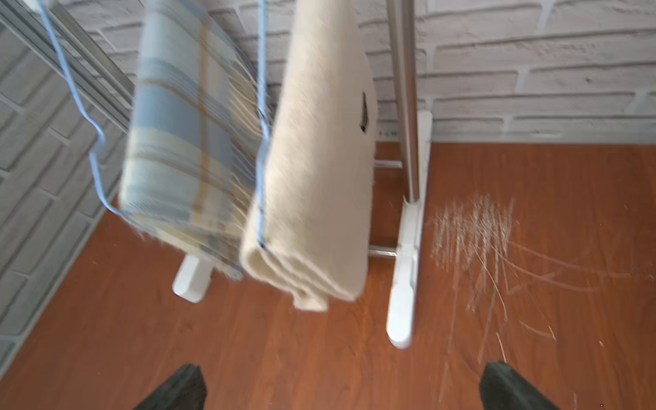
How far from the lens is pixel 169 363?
0.496 metres

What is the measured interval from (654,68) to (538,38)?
0.552ft

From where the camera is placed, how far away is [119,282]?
0.617 m

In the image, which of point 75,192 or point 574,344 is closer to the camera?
point 574,344

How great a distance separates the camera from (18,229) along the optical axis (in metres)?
0.650

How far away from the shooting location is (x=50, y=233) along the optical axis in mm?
698

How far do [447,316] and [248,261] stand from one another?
31.8 cm

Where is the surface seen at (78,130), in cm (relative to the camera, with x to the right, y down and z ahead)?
(-59.5, -16.4, 74.3)

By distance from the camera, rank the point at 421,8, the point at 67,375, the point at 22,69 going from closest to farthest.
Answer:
the point at 421,8
the point at 67,375
the point at 22,69

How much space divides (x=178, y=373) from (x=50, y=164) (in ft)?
2.770

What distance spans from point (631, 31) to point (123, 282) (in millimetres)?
922

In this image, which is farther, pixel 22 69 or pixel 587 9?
pixel 22 69

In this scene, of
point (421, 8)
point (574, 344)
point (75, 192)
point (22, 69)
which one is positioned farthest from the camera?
point (75, 192)

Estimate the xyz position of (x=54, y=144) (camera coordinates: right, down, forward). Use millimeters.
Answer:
(-613, -126, 701)

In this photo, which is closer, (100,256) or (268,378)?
(268,378)

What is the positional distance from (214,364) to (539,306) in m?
0.491

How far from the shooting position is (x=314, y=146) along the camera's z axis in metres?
0.232

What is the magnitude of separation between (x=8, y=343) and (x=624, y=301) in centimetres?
109.6

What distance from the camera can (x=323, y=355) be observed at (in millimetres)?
428

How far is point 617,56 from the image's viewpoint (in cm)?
39.2

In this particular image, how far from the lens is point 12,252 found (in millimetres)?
643

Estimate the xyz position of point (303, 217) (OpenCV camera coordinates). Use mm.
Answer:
(-18, 9, 216)

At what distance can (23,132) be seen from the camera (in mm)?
653
